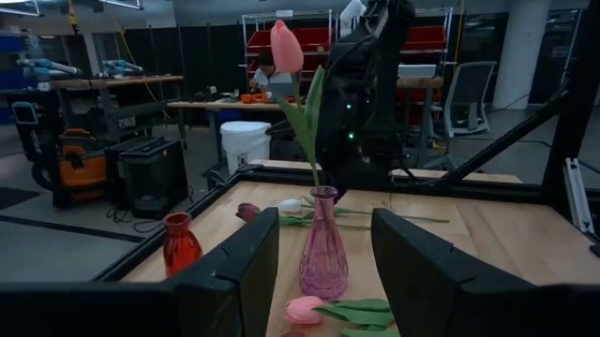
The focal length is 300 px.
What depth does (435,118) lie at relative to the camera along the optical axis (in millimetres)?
2916

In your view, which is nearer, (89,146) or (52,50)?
(89,146)

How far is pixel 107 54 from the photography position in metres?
4.289

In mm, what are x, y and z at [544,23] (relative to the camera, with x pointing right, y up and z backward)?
(3249, 1979, -4030)

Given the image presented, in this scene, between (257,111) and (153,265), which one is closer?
(153,265)

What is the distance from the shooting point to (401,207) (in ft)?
2.130

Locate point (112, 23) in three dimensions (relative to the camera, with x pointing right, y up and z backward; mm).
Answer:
(-2787, 2165, -4409)

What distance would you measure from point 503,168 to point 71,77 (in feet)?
15.041

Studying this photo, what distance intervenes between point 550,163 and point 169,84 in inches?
157.43

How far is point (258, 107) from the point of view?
2815mm

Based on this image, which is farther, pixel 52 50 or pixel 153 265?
pixel 52 50

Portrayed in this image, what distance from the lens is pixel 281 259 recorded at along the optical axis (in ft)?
1.599

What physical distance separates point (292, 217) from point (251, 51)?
11.260 ft

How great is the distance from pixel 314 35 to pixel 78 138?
8.474 feet

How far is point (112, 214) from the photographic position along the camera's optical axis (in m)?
2.380

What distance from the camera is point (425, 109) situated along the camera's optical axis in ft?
8.676

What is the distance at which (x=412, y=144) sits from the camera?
3.158 meters
